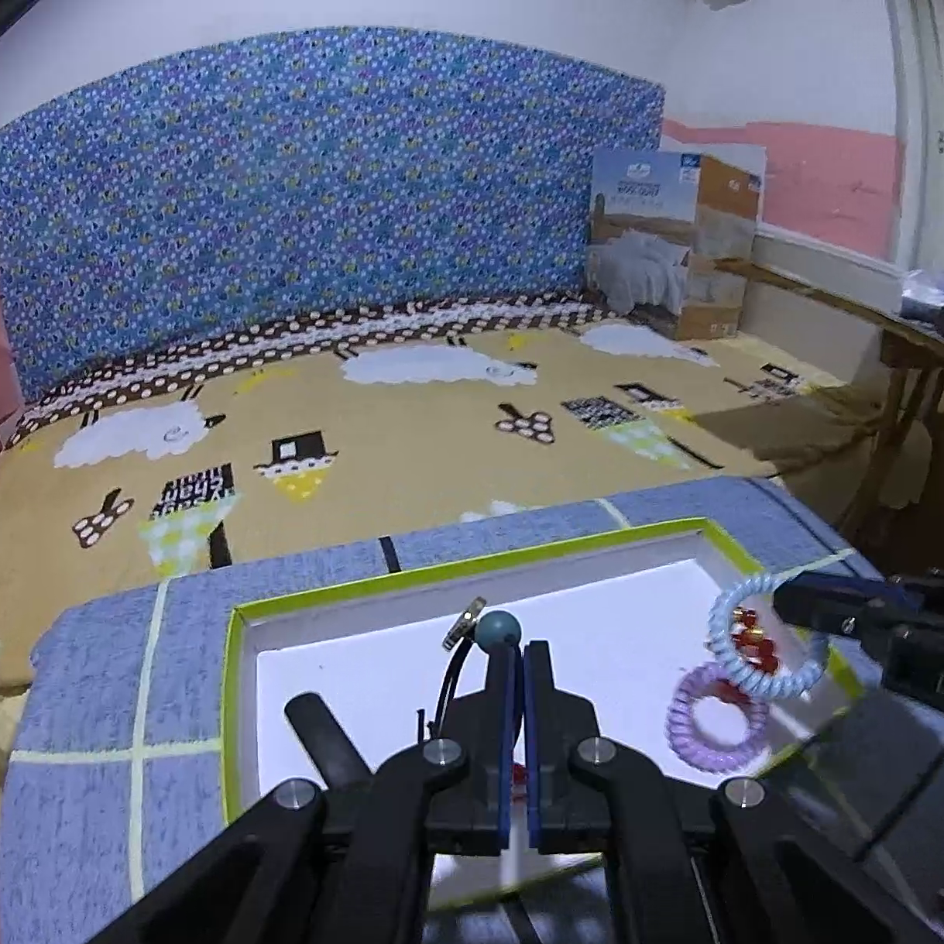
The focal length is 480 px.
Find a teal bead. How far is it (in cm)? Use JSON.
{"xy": [499, 627], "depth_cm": 13.0}
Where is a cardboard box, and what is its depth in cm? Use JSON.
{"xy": [667, 211], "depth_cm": 95.3}
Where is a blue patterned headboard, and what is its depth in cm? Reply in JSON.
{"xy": [253, 180], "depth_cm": 76.1}
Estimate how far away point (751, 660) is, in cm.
21.4
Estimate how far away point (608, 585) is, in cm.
27.9
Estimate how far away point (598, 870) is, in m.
0.149
